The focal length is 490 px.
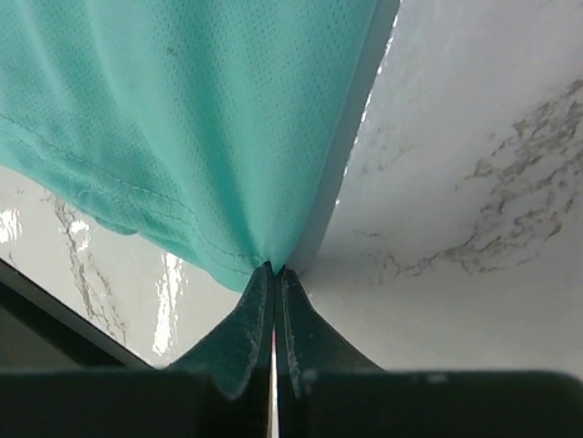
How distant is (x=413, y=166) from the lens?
0.123 metres

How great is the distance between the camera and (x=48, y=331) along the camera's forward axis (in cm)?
23.7

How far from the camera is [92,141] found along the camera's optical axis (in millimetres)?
165

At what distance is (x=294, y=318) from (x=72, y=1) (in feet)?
0.384

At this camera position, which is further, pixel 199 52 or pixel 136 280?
pixel 136 280

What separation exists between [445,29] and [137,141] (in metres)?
0.098

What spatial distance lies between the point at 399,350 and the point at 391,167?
5.5 centimetres

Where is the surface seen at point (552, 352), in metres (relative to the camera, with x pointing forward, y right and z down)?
(0.122, 0.065, 0.033)

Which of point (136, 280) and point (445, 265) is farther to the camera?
point (136, 280)

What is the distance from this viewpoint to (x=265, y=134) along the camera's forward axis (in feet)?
0.429

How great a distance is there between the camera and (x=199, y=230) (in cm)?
15.5

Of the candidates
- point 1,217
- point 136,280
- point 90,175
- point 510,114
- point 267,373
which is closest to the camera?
point 267,373

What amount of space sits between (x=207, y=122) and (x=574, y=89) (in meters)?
0.089

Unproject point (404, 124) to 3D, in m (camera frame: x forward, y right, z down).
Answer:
(0.120, 0.028, -0.023)

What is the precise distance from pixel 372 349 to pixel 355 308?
0.047 ft

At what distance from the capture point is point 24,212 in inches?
8.44

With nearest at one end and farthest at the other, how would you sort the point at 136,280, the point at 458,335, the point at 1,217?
the point at 458,335 < the point at 136,280 < the point at 1,217

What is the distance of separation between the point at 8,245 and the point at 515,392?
248 mm

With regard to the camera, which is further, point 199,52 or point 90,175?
point 90,175

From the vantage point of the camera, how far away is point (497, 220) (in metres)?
0.118

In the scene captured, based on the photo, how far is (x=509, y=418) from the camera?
32 mm

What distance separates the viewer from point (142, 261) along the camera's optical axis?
18.7 cm

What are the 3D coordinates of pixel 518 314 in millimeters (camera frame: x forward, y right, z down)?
(123, 57, 24)
